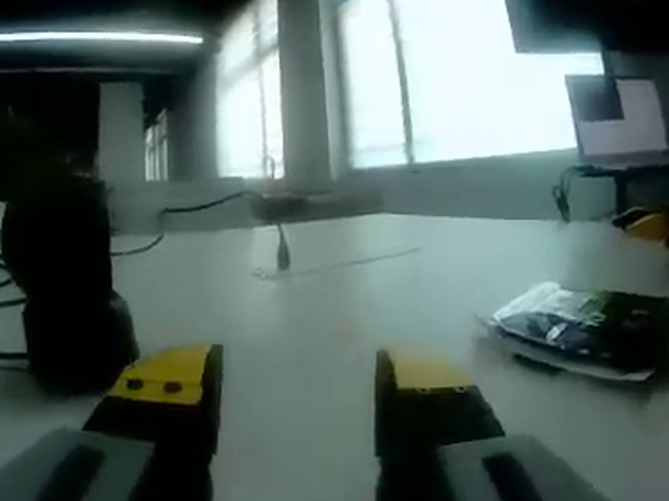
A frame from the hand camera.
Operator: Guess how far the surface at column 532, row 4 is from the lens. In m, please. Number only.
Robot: 0.820
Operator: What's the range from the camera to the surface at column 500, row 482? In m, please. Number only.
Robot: 0.060
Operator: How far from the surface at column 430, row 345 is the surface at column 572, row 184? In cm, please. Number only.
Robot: 118.7
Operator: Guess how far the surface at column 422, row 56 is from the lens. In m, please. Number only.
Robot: 1.751
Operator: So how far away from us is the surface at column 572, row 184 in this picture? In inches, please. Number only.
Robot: 45.7
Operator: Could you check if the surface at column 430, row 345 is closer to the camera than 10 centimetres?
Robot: No.
